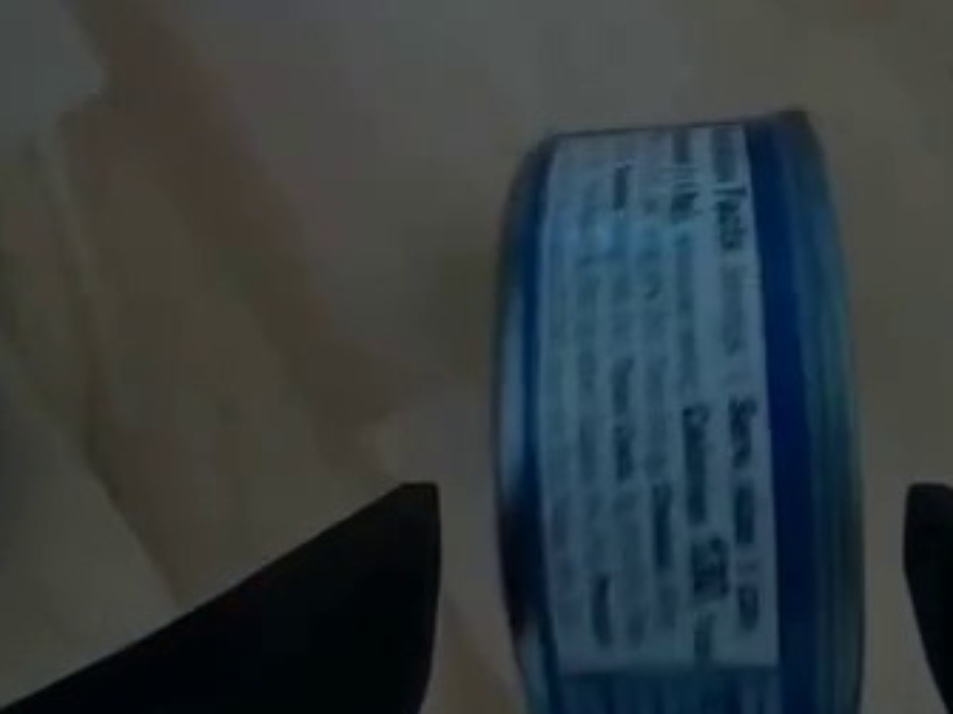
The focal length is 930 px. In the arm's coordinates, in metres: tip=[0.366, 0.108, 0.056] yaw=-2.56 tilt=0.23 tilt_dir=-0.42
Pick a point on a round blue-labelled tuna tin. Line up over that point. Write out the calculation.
Round blue-labelled tuna tin: at (678, 453)
Going straight down, the gripper lands at: (672, 513)
Gap right in the picture ≈ 0.001 m
Gap up in the picture ≈ 0.010 m
Picture right, in the arm's axes = (cos(yaw), sin(yaw)) = (cos(-2.56), sin(-2.56)) = (-0.836, -0.549)
Picture up, in the arm's axes = (-sin(yaw), cos(yaw)) = (0.549, -0.836)
Move = gap right * picture right + gap up * picture up = 0.001 * (-0.836, -0.549) + 0.010 * (0.549, -0.836) = (0.005, -0.009) m
Goal = tip + move = (0.366, 0.108) + (0.005, -0.009) = (0.371, 0.099) m
Distance to move = sqrt(0.005^2 + (-0.009)^2) = 0.010 m
Already lined up (within 0.02 m)? 0.010 < 0.02, so yes
